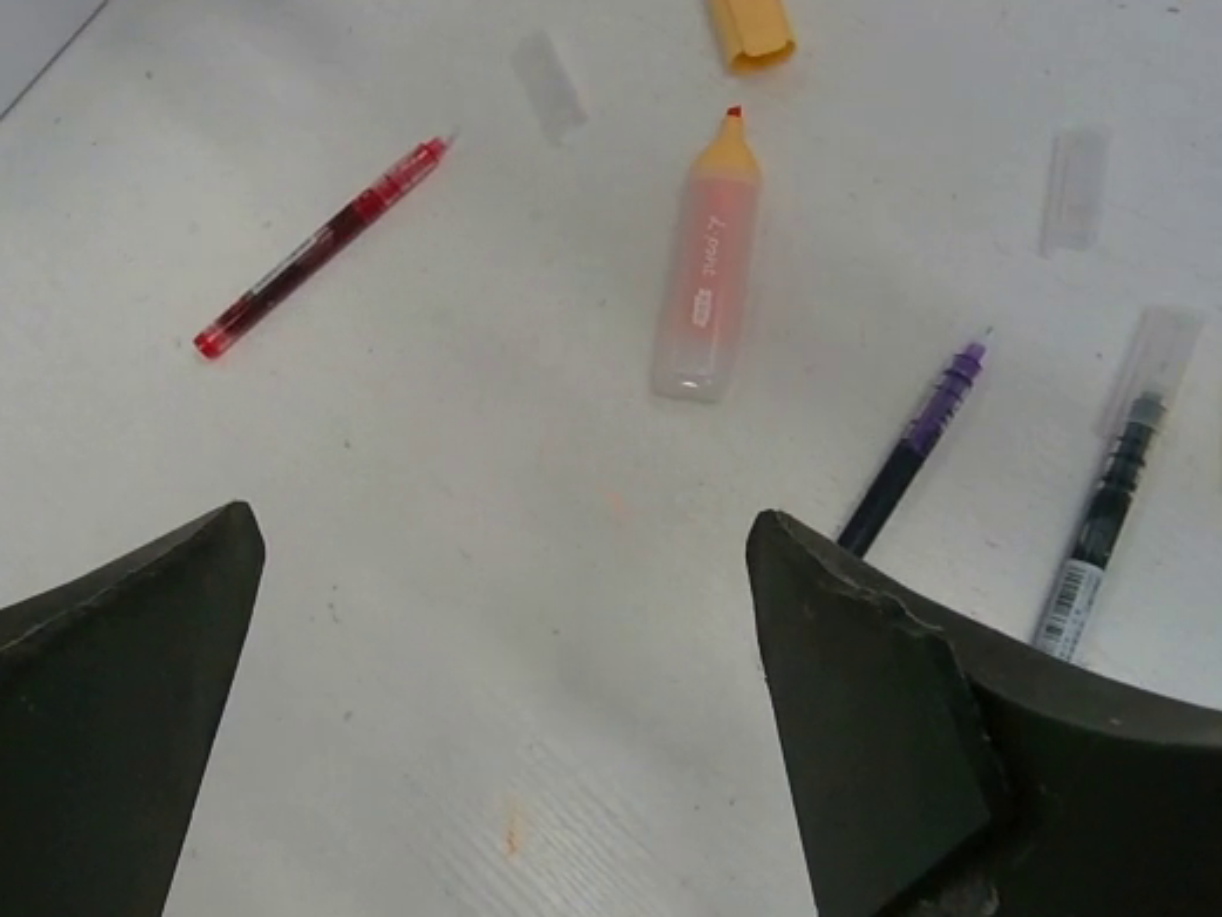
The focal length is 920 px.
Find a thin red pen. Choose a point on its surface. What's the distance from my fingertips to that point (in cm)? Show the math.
Where the fingertips would meet: pixel (500, 533), depth: about 14.9 cm
Thin red pen: pixel (324, 252), depth: about 33.1 cm
Forward = object depth - fingertip depth = 33.1 - 14.9 = 18.2 cm
Right of the fingertips: about -7.1 cm
Down from the fingertips: about -8.1 cm
Straight-line distance = sqrt(forward^2 + right^2 + down^2) = sqrt(18.2^2 + (-7.1)^2 + (-8.1)^2) = 21.1 cm
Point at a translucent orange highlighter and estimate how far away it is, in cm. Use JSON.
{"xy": [707, 266], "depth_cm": 29.3}
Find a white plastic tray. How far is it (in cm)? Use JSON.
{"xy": [12, 31], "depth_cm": 36.6}
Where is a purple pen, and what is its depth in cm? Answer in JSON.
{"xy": [920, 437], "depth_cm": 27.3}
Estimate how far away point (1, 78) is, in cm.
37.4
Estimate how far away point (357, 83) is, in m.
0.354
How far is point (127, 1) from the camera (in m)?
0.389
